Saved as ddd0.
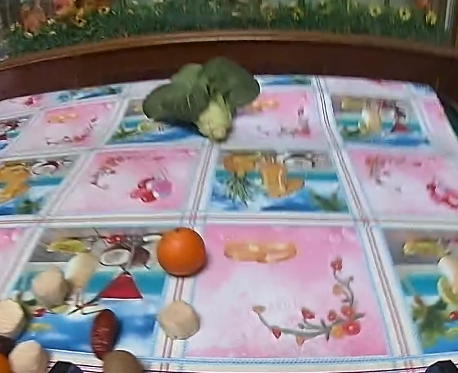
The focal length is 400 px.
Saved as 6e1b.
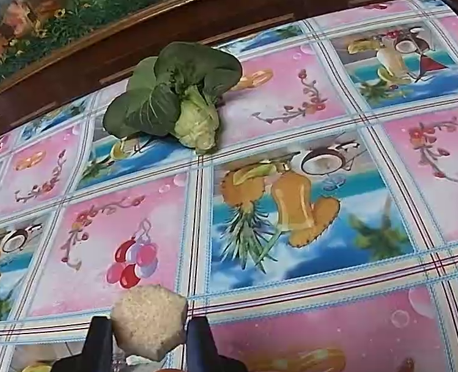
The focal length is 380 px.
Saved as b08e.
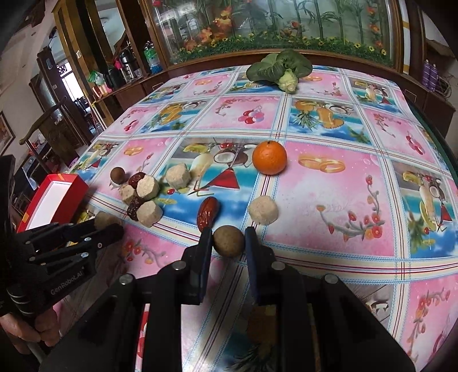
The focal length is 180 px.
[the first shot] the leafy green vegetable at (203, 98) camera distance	45.5cm
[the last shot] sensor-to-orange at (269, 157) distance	15.3cm
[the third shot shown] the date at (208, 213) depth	14.5cm
